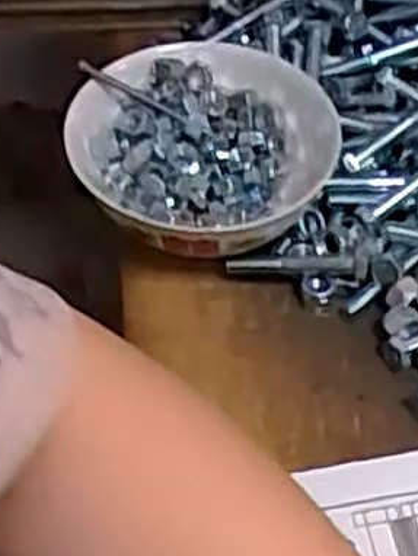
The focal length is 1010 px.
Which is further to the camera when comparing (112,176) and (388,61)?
(388,61)

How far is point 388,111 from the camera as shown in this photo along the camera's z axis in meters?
0.592

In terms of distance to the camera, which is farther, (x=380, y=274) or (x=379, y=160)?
(x=379, y=160)

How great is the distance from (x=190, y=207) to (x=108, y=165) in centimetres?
4.5

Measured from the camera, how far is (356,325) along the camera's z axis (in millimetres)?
504

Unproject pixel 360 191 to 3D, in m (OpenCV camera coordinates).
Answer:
(0.080, -0.046, 0.538)

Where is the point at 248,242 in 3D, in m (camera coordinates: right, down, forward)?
(0.019, -0.017, 0.486)

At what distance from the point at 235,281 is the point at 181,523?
25.6cm

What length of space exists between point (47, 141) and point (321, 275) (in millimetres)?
547

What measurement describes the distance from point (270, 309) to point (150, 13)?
0.221 m

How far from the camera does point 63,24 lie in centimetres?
64.5

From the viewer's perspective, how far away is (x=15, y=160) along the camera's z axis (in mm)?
998

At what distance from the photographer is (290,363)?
1.587ft

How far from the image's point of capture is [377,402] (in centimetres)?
47.5

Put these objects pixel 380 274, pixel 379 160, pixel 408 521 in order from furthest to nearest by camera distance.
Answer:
pixel 379 160 → pixel 380 274 → pixel 408 521

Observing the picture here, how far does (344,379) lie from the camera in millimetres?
471

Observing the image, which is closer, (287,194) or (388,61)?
(287,194)

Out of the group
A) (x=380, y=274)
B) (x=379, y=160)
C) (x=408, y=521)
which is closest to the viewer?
(x=408, y=521)

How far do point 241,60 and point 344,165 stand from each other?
0.078 m

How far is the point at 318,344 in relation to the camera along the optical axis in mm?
497

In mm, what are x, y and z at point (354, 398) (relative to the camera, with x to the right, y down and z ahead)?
(68, 56, 469)

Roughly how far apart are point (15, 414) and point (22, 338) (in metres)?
0.021

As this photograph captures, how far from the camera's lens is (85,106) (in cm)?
53.1
